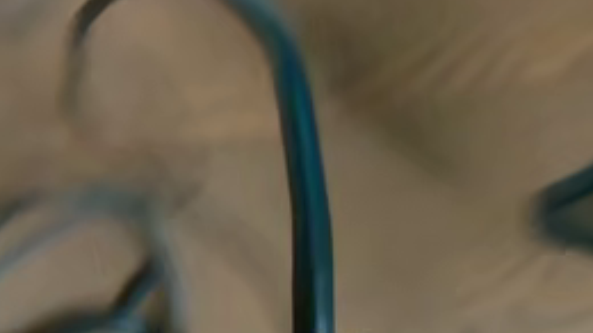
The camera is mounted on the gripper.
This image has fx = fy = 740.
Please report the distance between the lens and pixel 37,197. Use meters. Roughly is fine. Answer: 0.42
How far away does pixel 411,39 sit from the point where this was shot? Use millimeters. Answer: 640
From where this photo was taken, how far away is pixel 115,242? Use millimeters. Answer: 441
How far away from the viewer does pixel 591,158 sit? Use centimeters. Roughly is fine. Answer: 73
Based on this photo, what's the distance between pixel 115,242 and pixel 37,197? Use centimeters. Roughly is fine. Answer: 5
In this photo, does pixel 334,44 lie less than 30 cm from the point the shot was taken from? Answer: nope
